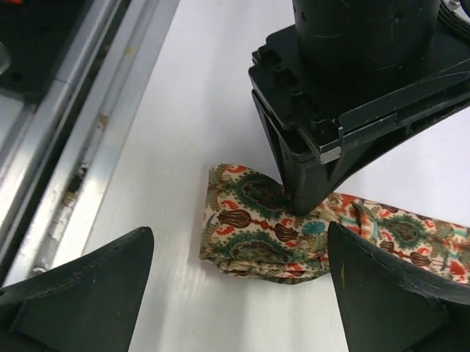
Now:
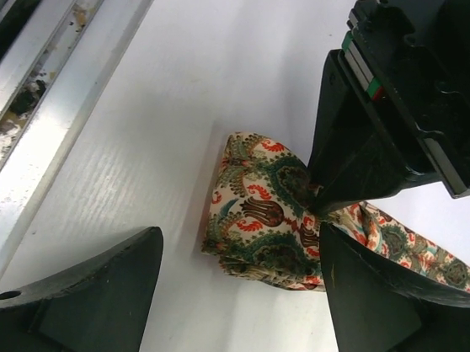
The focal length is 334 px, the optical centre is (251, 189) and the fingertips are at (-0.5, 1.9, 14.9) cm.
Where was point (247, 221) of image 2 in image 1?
[223, 227]
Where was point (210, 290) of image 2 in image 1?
[222, 292]
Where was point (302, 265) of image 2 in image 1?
[280, 254]
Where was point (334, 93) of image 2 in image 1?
[262, 118]
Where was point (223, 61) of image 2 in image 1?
[201, 122]
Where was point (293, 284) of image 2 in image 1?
[280, 273]
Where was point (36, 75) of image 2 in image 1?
[81, 164]
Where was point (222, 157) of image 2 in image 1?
[207, 187]
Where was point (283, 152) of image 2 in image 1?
[245, 172]
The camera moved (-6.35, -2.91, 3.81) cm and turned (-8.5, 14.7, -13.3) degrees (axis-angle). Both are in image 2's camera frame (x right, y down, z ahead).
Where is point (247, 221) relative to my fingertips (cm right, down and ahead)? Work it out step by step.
Match in image 1: (223, 227)
Lens distortion: small
Corrected for the turn = (223, 227) rotated by (8.5, -14.7, 13.3) degrees = (131, 160)
Parallax in x = 131 - 247 = -116 px
Pixels from centre = 131 - 251 = -120 px
Depth = (focal length × move right - pixels from centre × move ahead) / parallax = (334 × (-6.35) - (-120) × 3.81) / (-116) = (-2120.9 - (-457.2)) / (-116) = -1663.7 / (-116) = 14.3 cm
Right of the camera = (x - centre x) × depth / focal length = (247 - 251) × 14.3 / 334 = -0.2 cm
Down from the camera = (y - centre y) × depth / focal length = (221 - 189) × 14.3 / 334 = 1.4 cm
From the fingertips = (right, down, depth) - fingertips = (-0.2, 1.4, 14.3) - (-0.5, 1.9, 14.9) = (0.3, -0.5, -0.6) cm
Between the fingers? yes
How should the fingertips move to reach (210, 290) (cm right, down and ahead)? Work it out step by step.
Match in image 1: (222, 292)
Lens distortion: small
Corrected for the turn = (222, 292) rotated by (8.5, -14.7, 13.3) degrees = (116, 225)
Parallax in x = 116 - 210 = -94 px
Pixels from centre = 116 - 251 = -135 px
Depth = (focal length × move right - pixels from centre × move ahead) / parallax = (334 × (-6.35) - (-135) × 3.81) / (-94) = (-2120.9 - (-514.35)) / (-94) = -1606.55 / (-94) = 17.1 cm
Right of the camera = (x - centre x) × depth / focal length = (210 - 251) × 17.1 / 334 = -2.1 cm
Down from the camera = (y - centre y) × depth / focal length = (290 - 189) × 17.1 / 334 = 5.2 cm
From the fingertips = (right, down, depth) - fingertips = (-2.1, 5.2, 17.1) - (-0.5, 1.9, 14.9) = (-1.6, 3.3, 2.2) cm
Between the fingers? no
